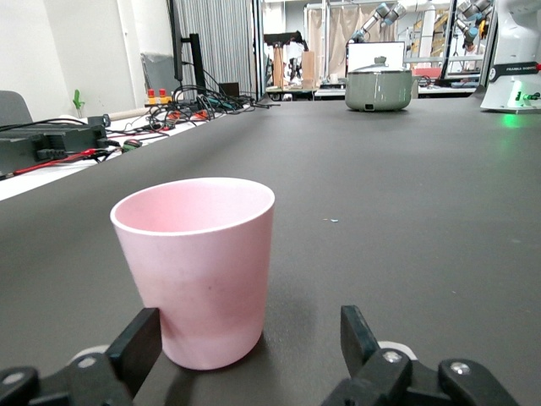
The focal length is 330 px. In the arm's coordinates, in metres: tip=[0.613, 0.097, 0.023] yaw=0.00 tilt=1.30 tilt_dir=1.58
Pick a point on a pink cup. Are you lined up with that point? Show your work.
Pink cup: pixel (194, 236)
Spot straight below the gripper: (252, 330)
Error right in the picture ≈ -0.015 m
Error up in the picture ≈ -0.021 m, ignoring height (the point only appears above the landing spot because of the viewpoint)
Picture right, in the arm's axes = (cos(yaw), sin(yaw)) = (cos(0.00), sin(0.00)) = (1.000, 0.000)
Picture up, in the arm's axes = (-sin(yaw), cos(yaw)) = (0.000, 1.000)
Move = error right · picture right + error up · picture up = -0.015 · (1.000, 0.000) + (-0.021) · (0.000, 1.000) = (-0.015, -0.021) m
New position = tip + move = (0.613, 0.097) + (-0.015, -0.021) = (0.598, 0.076) m
Length of the move = √((-0.015)² + (-0.021)²) = 0.026 m
Lined up (within 0.02 m)? 0.026 ≥ 0.02, so no
